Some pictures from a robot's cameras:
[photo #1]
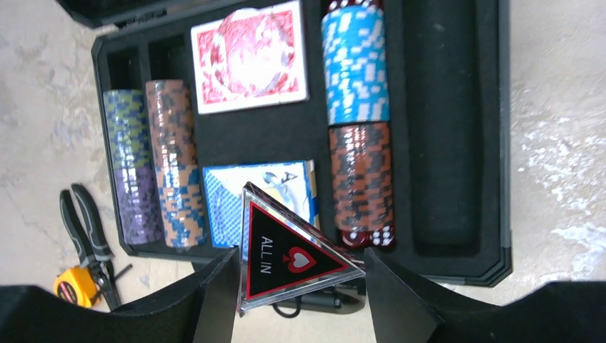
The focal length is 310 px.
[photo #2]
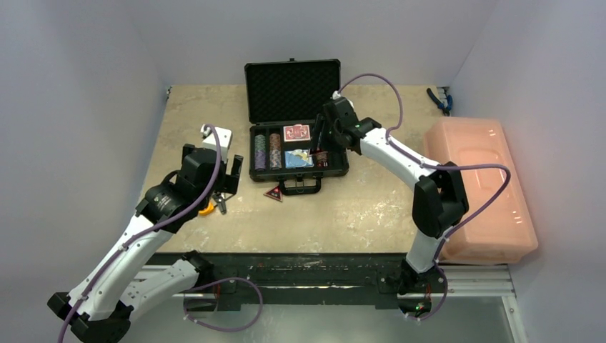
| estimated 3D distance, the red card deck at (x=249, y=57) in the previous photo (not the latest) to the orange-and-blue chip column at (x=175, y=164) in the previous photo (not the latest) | 103 mm |
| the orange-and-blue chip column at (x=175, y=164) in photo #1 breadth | 35 mm |
